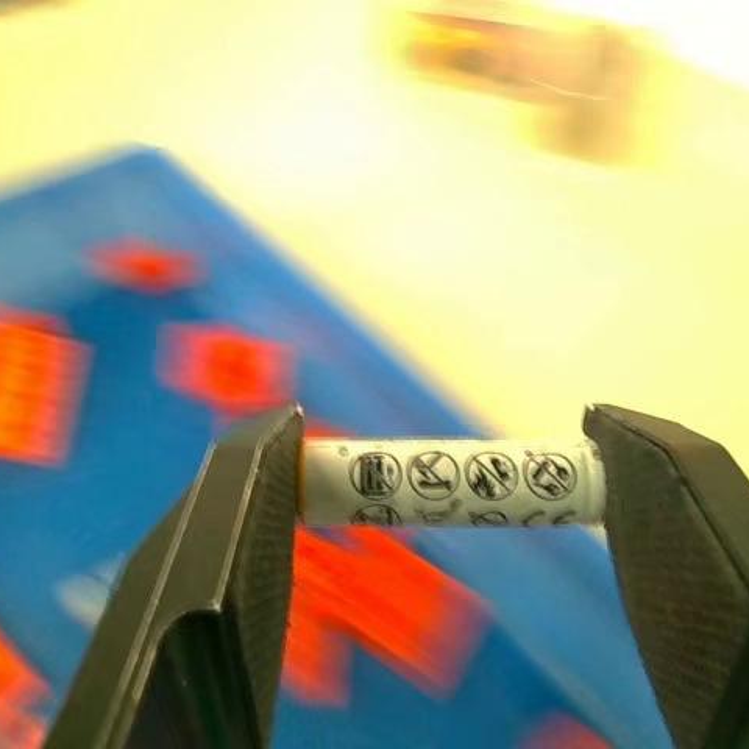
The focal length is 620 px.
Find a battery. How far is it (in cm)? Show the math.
Pixel: (453, 482)
Edges: (303, 480), (604, 480)
Apparent span = 604 - 303 = 301 px
Actual span ≈ 4.6 cm
Depth = focal length × actual span / apparent span = 620 × 4.6 / 301 = 9.5 cm
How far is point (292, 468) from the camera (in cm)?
9.3
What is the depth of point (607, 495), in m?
0.092
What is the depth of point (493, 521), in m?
0.093
